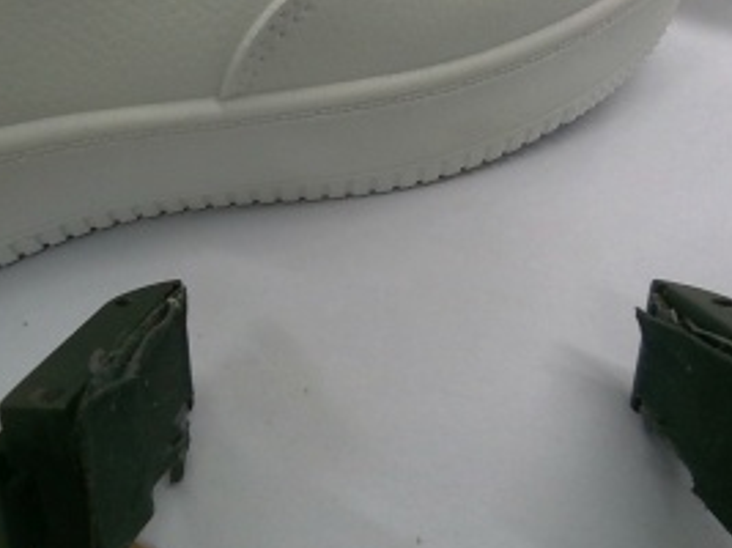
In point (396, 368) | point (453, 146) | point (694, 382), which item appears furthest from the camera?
point (453, 146)

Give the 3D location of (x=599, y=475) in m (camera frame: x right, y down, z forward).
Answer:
(0.037, 0.032, 0.095)

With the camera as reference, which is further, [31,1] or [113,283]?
[113,283]

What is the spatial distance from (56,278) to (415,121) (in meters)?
0.080

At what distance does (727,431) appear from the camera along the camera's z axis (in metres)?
0.069

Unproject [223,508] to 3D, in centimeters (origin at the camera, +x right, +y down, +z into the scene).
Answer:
(-2.2, 3.6, 9.2)

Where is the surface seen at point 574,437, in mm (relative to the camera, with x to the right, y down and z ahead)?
(35, 27, 100)

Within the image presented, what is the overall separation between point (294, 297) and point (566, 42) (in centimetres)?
7.6

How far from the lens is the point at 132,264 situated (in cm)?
12.3

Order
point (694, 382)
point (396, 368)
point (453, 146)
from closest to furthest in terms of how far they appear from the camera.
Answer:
point (694, 382), point (396, 368), point (453, 146)

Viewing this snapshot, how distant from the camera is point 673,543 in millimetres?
89

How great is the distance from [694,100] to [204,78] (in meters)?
0.128

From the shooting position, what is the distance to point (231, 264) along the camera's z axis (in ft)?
0.403

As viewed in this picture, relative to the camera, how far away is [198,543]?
0.086 m

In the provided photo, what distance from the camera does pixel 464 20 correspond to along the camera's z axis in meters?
0.110

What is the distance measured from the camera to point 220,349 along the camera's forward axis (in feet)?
0.361

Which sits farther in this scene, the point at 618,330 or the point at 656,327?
the point at 618,330

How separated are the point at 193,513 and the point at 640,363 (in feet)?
0.227

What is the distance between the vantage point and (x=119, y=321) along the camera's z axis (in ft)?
0.251

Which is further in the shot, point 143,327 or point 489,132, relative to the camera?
point 489,132

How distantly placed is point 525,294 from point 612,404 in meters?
0.026

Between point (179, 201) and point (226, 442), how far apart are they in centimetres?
5.2

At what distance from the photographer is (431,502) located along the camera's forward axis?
0.093m
